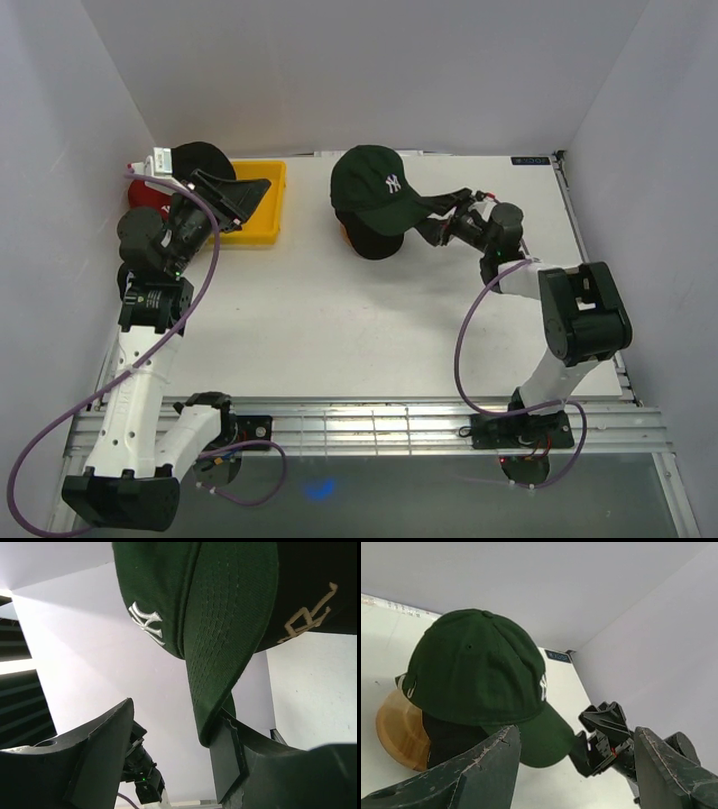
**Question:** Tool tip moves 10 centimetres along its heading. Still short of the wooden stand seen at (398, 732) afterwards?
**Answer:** Yes

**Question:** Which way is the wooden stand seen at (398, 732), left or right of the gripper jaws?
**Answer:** Left

